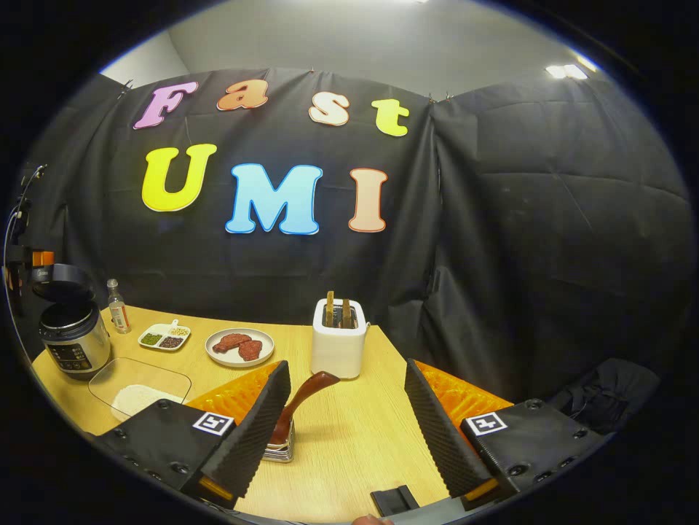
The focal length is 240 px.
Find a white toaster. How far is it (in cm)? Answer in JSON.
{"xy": [338, 346], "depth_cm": 50.2}
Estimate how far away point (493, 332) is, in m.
0.72
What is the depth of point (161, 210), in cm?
68.0
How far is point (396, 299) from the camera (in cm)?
106.0
